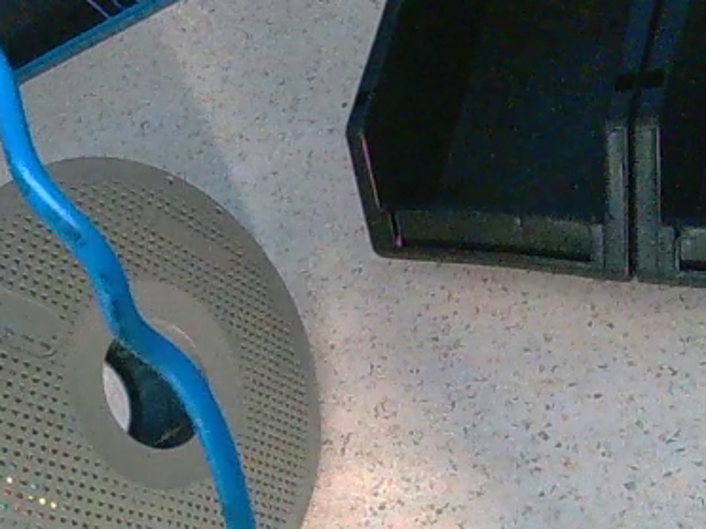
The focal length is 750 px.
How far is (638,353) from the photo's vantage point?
0.322 m

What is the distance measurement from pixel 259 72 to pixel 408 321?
22.2 cm

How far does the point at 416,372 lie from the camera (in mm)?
370

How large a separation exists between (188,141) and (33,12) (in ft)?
0.837

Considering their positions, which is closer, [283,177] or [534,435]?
[534,435]

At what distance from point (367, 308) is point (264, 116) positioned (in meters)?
0.165

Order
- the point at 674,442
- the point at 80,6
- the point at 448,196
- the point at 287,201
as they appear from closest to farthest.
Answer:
the point at 674,442 < the point at 448,196 < the point at 287,201 < the point at 80,6

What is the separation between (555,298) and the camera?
349mm

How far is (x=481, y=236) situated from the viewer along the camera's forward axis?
0.339m

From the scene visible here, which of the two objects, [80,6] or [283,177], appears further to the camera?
[80,6]

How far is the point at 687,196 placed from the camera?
0.313 m

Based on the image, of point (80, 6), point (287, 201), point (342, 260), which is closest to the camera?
point (342, 260)

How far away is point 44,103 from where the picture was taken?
2.118 feet

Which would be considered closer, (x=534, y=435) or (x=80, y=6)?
(x=534, y=435)

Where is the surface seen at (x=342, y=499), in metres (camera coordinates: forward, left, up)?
(0.364, 0.005, -0.117)

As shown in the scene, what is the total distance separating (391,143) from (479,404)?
0.128 meters

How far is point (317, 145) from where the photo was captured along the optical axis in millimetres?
459

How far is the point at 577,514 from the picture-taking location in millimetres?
310

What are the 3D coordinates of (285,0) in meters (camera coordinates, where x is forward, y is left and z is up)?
(0.521, 0.047, 0.179)

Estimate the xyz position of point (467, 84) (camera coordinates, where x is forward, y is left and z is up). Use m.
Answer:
(0.409, -0.059, 0.094)

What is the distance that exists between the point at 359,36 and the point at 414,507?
28.5 cm

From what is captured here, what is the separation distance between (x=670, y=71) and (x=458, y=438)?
0.575 ft

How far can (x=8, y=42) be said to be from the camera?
0.688 m
